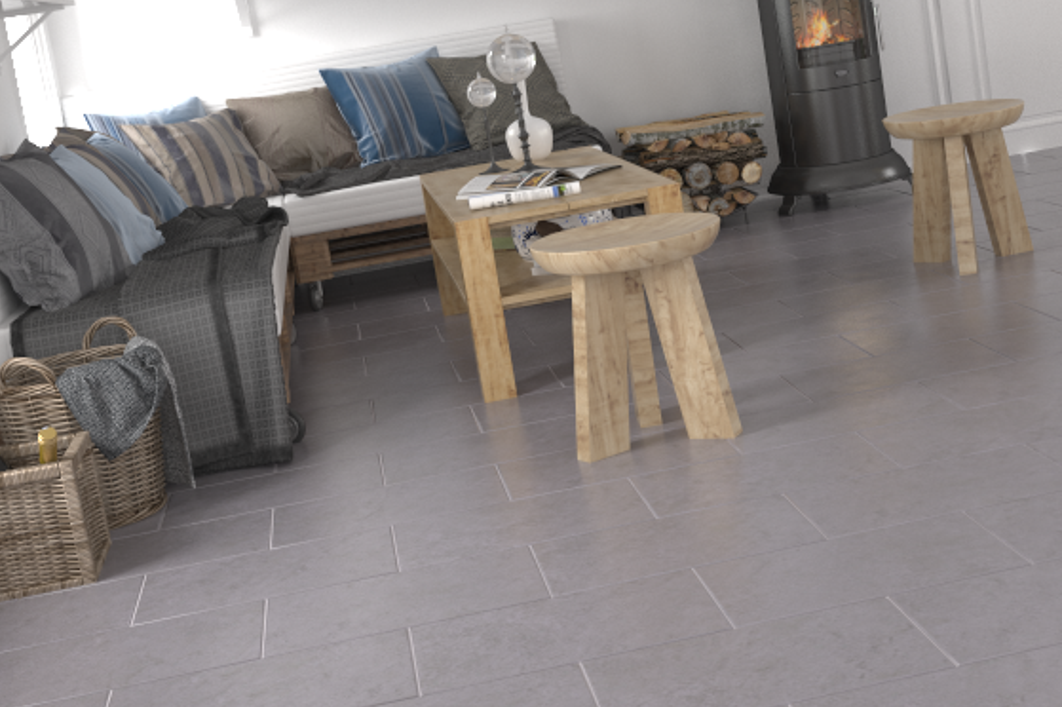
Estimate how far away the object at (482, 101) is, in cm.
545.7
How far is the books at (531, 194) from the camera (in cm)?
462.4
